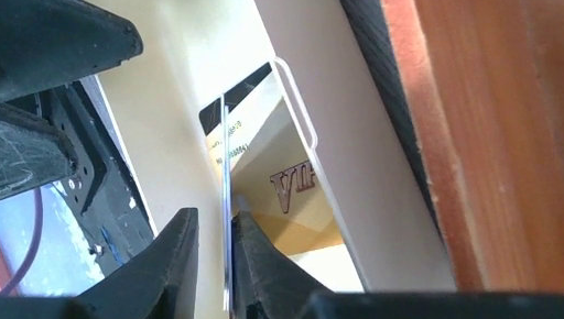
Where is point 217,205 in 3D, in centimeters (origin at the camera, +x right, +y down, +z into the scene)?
(-3.0, 2.1, 21.3)

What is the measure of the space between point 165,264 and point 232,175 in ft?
0.367

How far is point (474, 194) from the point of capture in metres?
0.094

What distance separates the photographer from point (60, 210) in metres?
0.399

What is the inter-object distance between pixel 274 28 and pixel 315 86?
0.061 feet

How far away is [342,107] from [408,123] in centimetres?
3.0

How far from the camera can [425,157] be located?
0.095 metres

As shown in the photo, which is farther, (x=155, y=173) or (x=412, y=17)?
(x=155, y=173)

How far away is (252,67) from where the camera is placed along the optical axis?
0.183 metres

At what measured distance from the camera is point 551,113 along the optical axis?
0.120 meters

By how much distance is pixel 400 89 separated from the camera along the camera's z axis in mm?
150

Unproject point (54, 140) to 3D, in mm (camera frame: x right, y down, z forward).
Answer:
(-57, -5, 112)

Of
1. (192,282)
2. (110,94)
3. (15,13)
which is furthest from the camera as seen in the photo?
(110,94)

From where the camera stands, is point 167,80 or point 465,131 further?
point 167,80

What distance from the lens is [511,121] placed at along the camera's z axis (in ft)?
0.353

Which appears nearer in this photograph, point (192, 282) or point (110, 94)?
point (192, 282)

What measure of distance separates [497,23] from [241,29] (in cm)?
9.8

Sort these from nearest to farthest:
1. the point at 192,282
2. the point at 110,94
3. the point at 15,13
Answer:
the point at 192,282
the point at 15,13
the point at 110,94

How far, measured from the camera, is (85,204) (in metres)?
0.342

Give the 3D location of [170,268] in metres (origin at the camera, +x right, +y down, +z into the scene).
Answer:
(-0.022, 0.022, 0.092)

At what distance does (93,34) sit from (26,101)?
0.626 feet

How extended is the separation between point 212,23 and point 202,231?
8.8 cm

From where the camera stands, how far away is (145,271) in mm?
90
